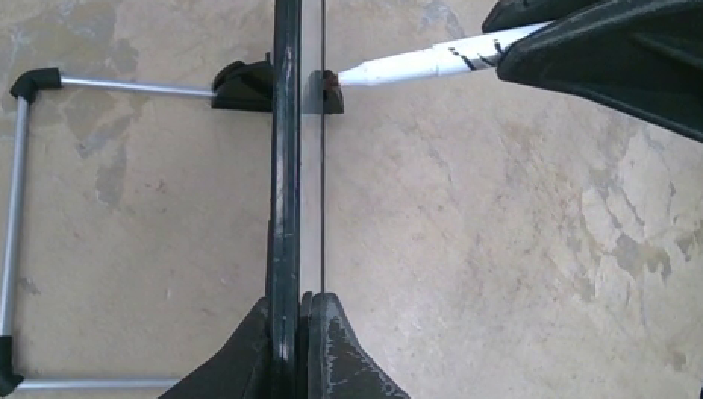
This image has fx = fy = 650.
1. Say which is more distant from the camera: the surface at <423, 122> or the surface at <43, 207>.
The surface at <423, 122> sits farther back.
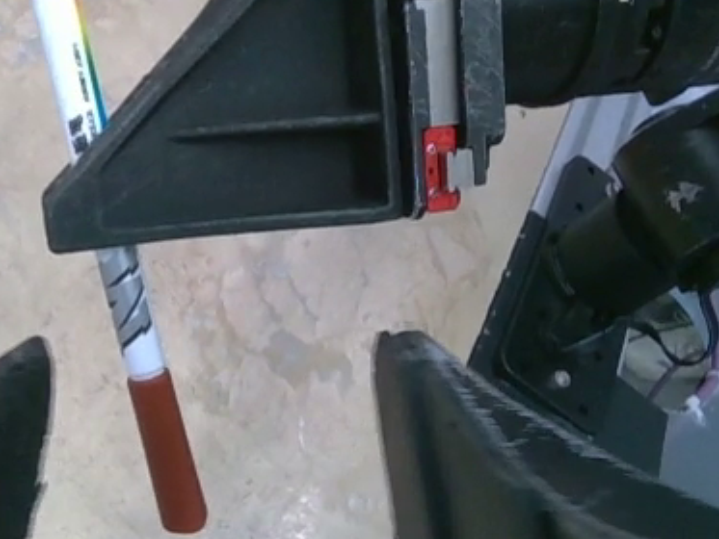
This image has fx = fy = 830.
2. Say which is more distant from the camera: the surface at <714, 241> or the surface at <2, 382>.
The surface at <714, 241> sits farther back.
